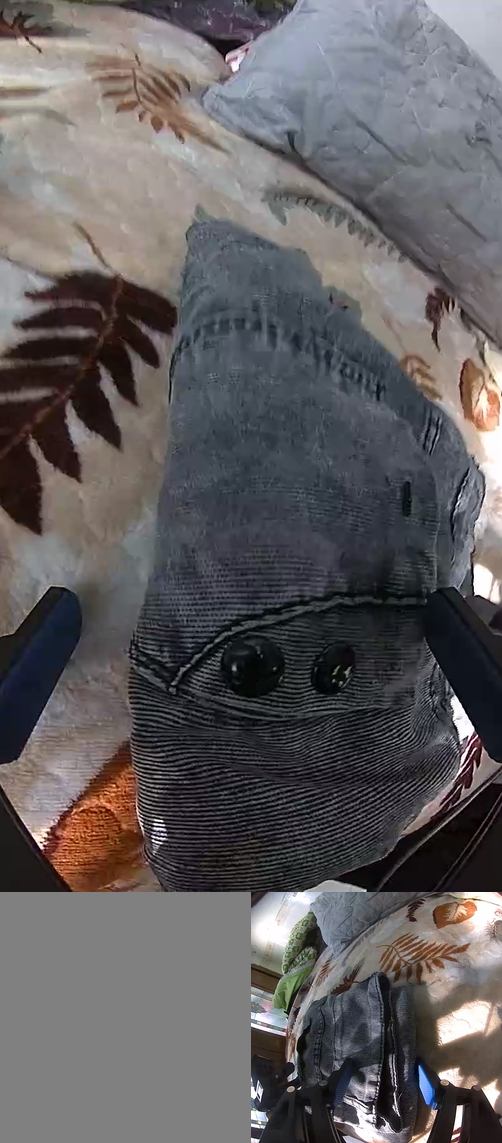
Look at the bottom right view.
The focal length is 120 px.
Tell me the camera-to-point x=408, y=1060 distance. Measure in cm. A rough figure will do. 10 cm
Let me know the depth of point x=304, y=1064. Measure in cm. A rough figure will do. 15 cm
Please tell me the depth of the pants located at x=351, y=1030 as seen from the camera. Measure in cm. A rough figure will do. 13 cm
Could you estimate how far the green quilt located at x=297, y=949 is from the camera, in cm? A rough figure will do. 46 cm
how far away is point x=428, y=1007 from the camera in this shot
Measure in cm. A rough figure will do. 12 cm
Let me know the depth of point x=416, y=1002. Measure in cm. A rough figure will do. 13 cm
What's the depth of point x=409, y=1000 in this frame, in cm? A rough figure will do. 13 cm
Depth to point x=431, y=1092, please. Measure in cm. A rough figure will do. 6 cm
